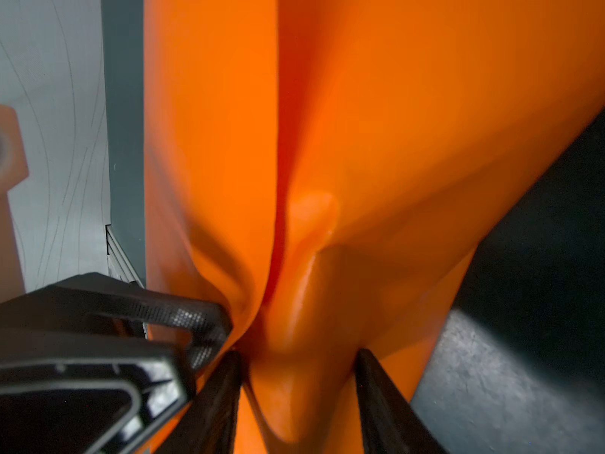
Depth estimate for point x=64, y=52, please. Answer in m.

I'd say 0.448 m.

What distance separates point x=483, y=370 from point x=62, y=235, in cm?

Somewhere around 84.9 cm.

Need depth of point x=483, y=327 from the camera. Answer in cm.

Looks like 10.9 cm.

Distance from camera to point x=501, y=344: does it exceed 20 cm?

Nope.

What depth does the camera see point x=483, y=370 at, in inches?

4.4 in or so.

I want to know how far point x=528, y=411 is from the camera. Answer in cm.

Somewhere near 10.3 cm.

